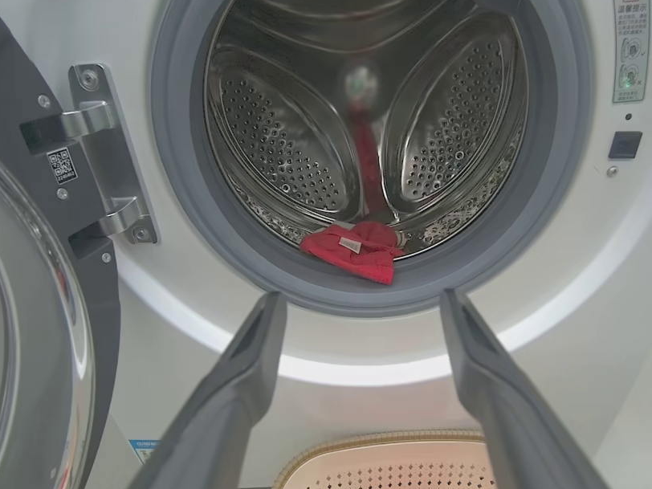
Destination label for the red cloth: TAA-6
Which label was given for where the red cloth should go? The red cloth should go to TAA-6.
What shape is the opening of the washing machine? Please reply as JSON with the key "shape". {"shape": "round"}
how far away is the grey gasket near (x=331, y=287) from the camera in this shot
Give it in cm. The grey gasket near (x=331, y=287) lies at roughly 35.0 centimeters from the camera.
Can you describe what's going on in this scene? A gripper is positioned in front of a white front-loading washing machine whose door is open to the left. A piece of red fabric with a pale tag lies at the bottom edge of the metal drum. Below the machine's opening, part of a pinkish basket with small holes is visible.
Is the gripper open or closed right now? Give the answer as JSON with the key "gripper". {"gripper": "open"}
